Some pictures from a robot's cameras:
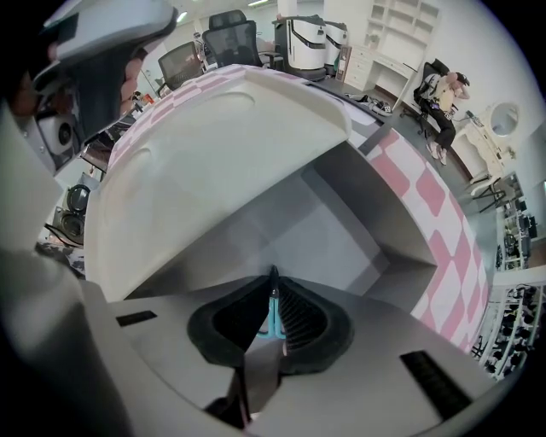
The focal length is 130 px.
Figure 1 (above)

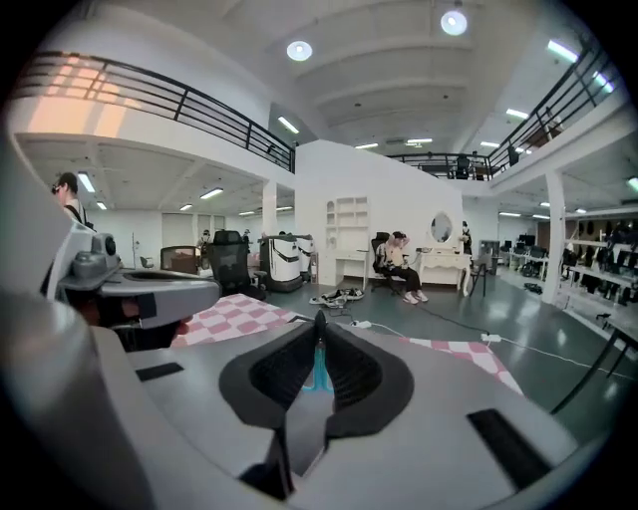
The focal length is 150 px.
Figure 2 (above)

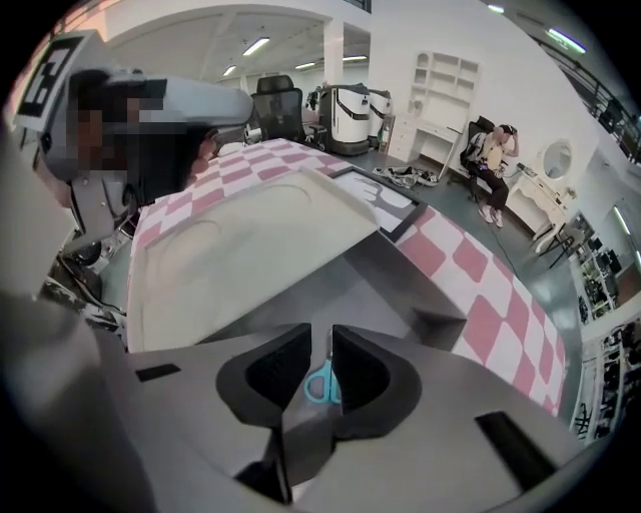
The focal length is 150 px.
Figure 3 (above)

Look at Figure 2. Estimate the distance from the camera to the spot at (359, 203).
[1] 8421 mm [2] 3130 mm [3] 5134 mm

[2]

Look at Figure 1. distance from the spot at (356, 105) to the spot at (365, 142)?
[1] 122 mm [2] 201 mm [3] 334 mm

[1]

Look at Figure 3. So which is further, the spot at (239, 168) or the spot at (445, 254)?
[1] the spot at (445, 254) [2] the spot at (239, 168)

[2]

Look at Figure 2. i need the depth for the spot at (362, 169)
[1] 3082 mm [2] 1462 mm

[1]

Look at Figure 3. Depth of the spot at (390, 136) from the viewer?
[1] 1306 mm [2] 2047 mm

[2]

